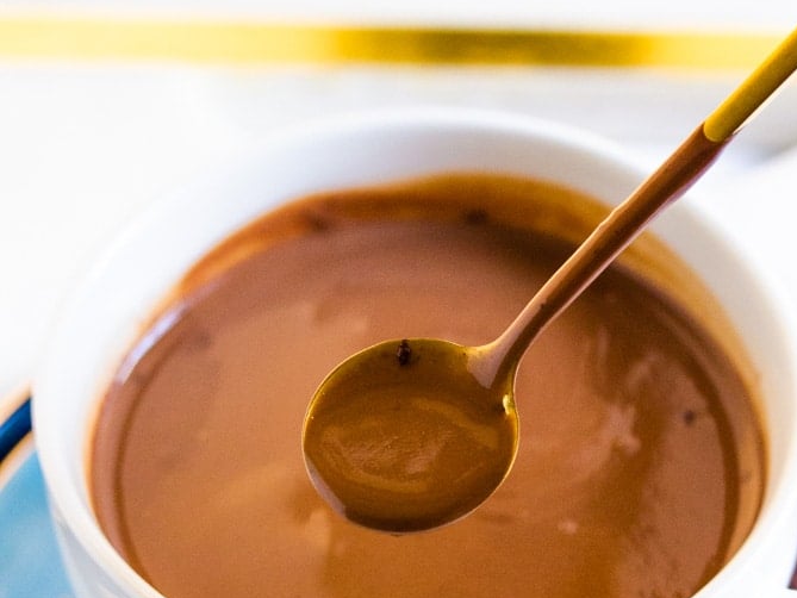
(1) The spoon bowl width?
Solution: 0.024 metres
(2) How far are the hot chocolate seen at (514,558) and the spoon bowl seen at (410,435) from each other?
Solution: 0.021 metres
